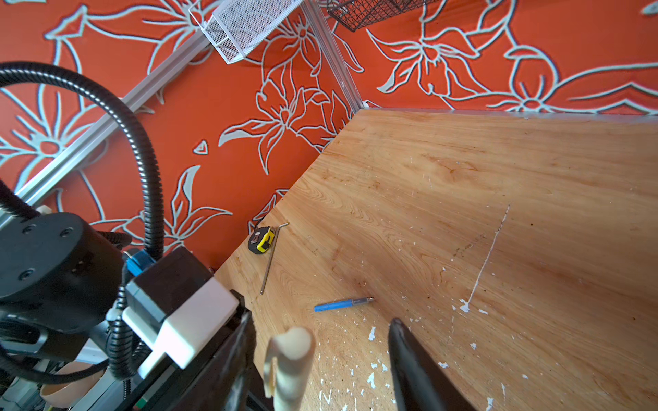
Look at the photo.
Along where the gripper points, the separation between its tips and the blue pen is 22 centimeters.
The blue pen lies to the gripper's right.
